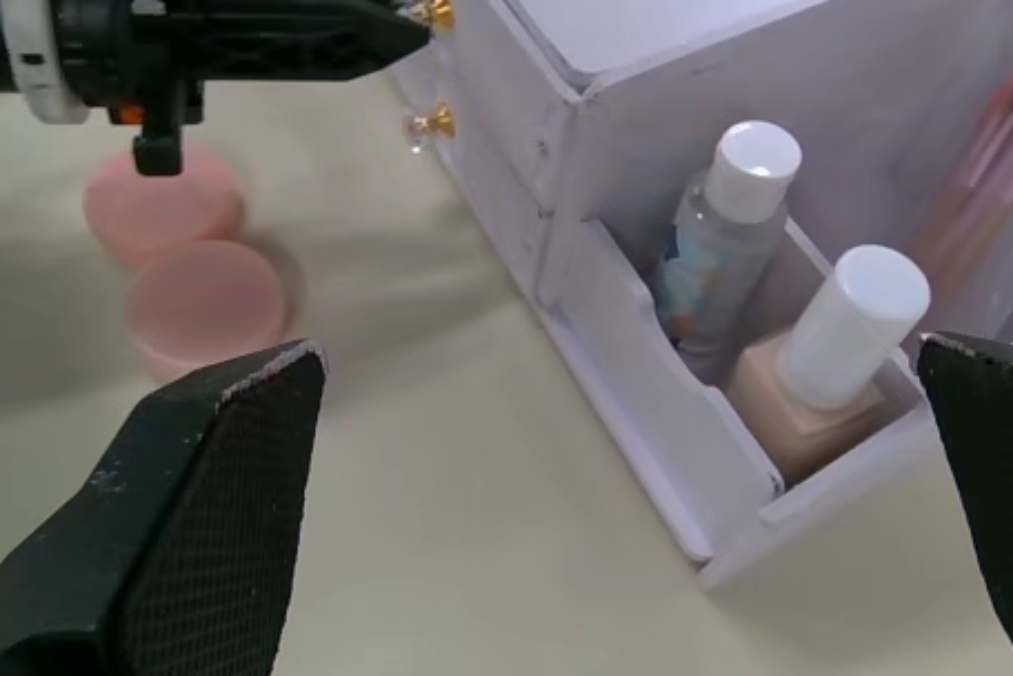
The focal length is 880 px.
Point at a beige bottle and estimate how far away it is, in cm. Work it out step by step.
Location: (803, 392)
Opposite edges: (799, 321), (882, 407)
Apparent size = √((882 − 799)² + (407 − 321)²) = 120 px
True size ≈ 3.3 cm
Distance from the camera = focal length × true size ÷ apparent size = 880 × 3.3 ÷ 120 = 24.2 cm
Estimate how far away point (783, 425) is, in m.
0.24
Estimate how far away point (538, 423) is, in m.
0.31
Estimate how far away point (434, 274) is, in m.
0.34
